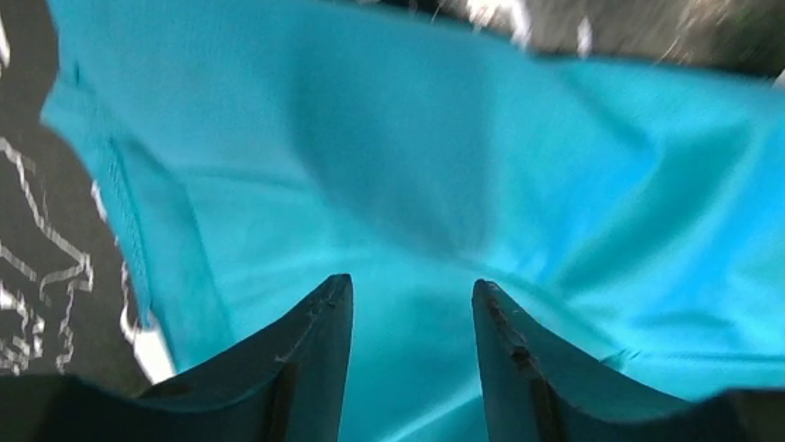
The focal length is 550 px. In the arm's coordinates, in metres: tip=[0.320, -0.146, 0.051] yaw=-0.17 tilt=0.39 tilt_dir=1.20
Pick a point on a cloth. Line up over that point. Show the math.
Cloth: at (274, 139)
Spot straight below the gripper: (408, 252)
Gap right in the picture ≈ -0.035 m
Gap up in the picture ≈ 0.039 m
Picture right, in the arm's axes = (cos(yaw), sin(yaw)) = (cos(-0.17), sin(-0.17)) = (0.986, -0.169)
Picture up, in the arm's axes = (-sin(yaw), cos(yaw)) = (0.169, 0.986)
Move = gap right · picture right + gap up · picture up = -0.035 · (0.986, -0.169) + 0.039 · (0.169, 0.986) = (-0.028, 0.044) m
Target = tip + move = (0.320, -0.146) + (-0.028, 0.044) = (0.292, -0.102) m
Distance to move = √((-0.028)² + 0.044²) = 0.052 m
Lined up before moving (within 0.02 m)? 0.052 ≥ 0.02, so no
